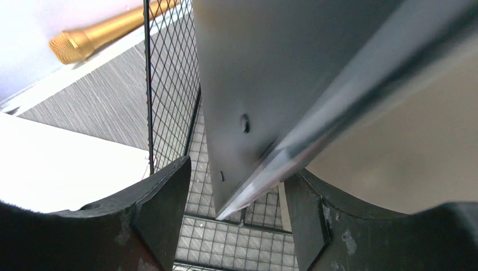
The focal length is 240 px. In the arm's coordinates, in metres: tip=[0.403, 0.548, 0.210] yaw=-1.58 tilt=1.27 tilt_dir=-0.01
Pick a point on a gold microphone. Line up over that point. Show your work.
Gold microphone: at (75, 44)
Where the gripper would land: (236, 201)
Gap right in the image ≈ -0.253 m
Gap up in the image ≈ 0.230 m
Image right, in the arm's axes = (cos(yaw), sin(yaw)) = (cos(-1.58), sin(-1.58)) = (-0.009, -1.000)
Image up, in the arm's axes = (-sin(yaw), cos(yaw)) = (1.000, -0.009)
Move = gap right × image right + gap up × image up = -0.253 × (-0.009, -1.000) + 0.230 × (1.000, -0.009) = (0.232, 0.251) m
Target = tip + move = (0.403, 0.548) + (0.232, 0.251) = (0.635, 0.799) m
Length of the move = √(0.232² + 0.251²) = 0.342 m
Lined up before the move (within 0.02 m)? 0.342 ≥ 0.02, so no
